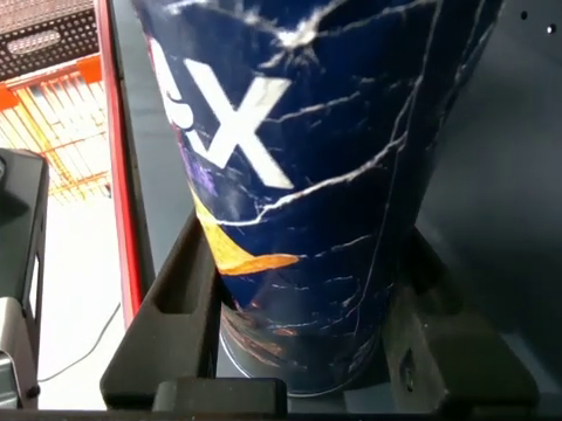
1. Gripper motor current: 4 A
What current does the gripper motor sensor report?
The gripper motor sensor reports a current of 4 A.
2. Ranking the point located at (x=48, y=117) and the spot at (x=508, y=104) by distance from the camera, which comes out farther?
the point located at (x=48, y=117)
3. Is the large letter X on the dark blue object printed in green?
No, it is white.
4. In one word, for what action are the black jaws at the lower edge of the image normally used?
Gripping
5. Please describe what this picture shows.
A creased, dark blue cylindrical object with white lettering and an orange marking stands between two black gripper jaws, with a red edge and orange bars visible on the left.
